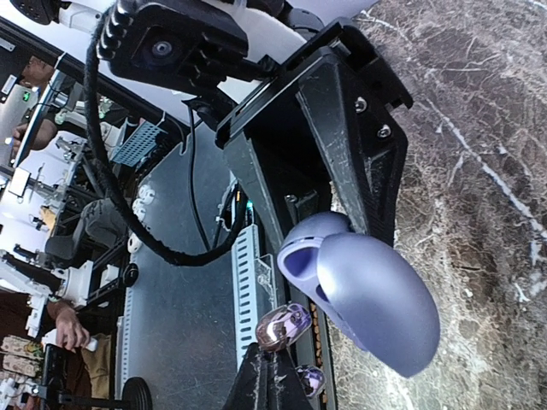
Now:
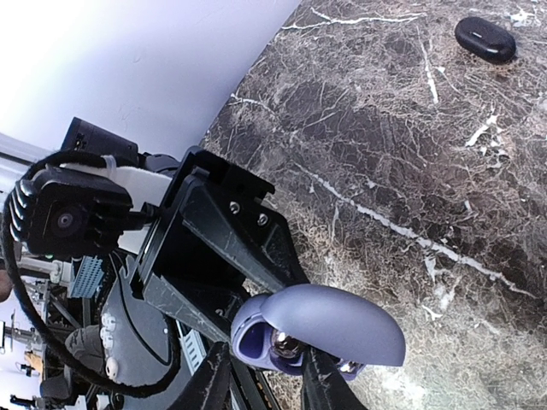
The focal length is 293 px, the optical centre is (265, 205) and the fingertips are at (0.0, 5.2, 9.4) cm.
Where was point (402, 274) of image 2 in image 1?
[508, 246]
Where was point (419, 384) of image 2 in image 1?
[484, 359]
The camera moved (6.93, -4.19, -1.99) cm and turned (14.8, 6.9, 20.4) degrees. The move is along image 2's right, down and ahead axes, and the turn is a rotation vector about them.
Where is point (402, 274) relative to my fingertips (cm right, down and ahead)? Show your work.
Same point in image 1: (508, 246)
Lens distortion: too large to triangulate
Estimated depth ≈ 21.5 cm
Right of the camera ≈ 11.1 cm
Down from the camera ≈ 5.6 cm
Offset = (right, down, depth) − fingertips = (11.1, 5.6, 21.5) − (0.0, 5.2, 9.4) = (11.1, 0.4, 12.1) cm
Would the fingertips close on that exact spot? no
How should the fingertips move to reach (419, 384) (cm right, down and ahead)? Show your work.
Same point in image 1: (484, 359)
Lens distortion: too large to triangulate
Estimated depth ≈ 17.3 cm
Right of the camera ≈ 11.7 cm
Down from the camera ≈ 13.6 cm
Offset = (right, down, depth) − fingertips = (11.7, 13.6, 17.3) − (0.0, 5.2, 9.4) = (11.7, 8.4, 7.9) cm
Would the fingertips close on that exact spot? no
